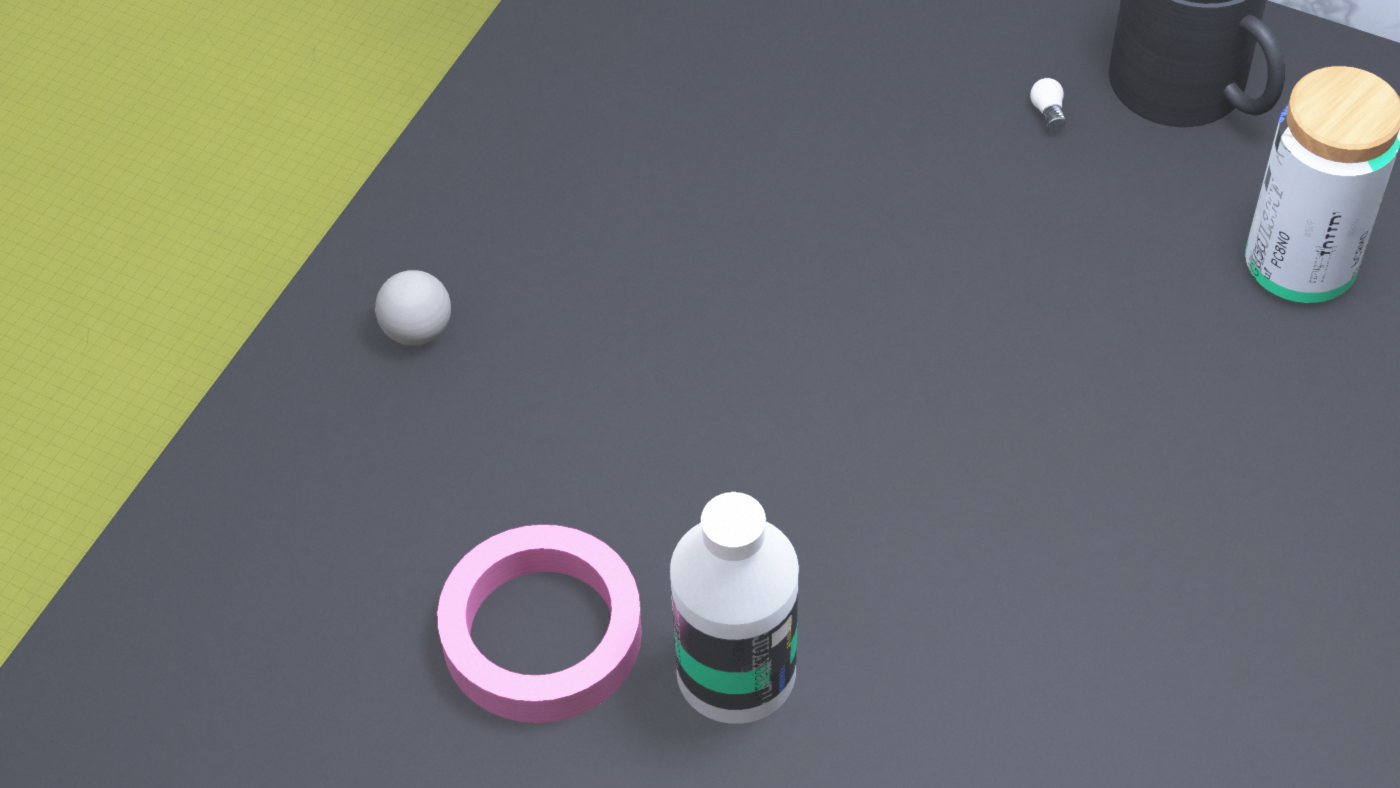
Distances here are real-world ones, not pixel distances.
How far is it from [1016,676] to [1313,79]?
1.182ft

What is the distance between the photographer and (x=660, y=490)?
1.307 metres

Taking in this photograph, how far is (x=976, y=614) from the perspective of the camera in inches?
49.52

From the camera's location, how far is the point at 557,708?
121.6 centimetres

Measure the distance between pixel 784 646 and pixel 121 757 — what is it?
345 mm

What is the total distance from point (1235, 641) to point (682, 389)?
333mm

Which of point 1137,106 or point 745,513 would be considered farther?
point 1137,106

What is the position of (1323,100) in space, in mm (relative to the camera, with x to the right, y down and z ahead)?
(333, -157, 1277)

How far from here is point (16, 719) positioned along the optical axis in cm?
123.4

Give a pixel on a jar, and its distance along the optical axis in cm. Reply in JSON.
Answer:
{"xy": [1324, 184], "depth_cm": 128.2}

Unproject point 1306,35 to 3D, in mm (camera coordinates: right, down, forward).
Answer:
(379, -224, 1492)

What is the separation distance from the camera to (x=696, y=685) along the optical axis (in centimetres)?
120.5

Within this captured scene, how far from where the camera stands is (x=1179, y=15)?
1.376 metres

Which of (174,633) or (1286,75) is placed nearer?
(174,633)

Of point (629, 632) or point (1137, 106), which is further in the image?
point (1137, 106)

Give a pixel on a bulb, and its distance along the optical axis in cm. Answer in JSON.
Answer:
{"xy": [1049, 102], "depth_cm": 144.3}

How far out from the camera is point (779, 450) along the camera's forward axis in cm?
132.0

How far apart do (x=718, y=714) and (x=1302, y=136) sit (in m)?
0.436

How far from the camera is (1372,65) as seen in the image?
1476 millimetres
